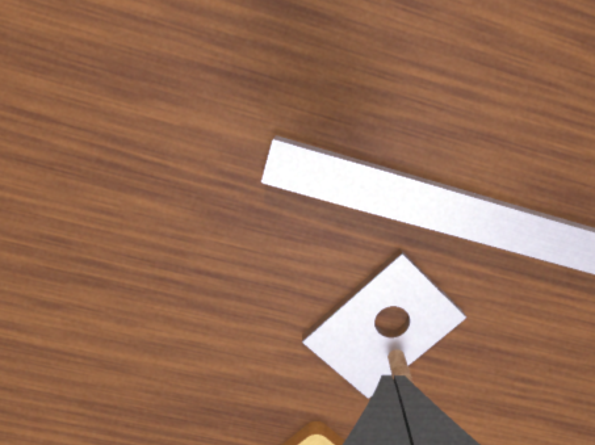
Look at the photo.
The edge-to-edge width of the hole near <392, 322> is 0.9 inches.
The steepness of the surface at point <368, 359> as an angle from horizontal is 0°.
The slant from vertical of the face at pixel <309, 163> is 90°.
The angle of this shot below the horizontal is 70°.
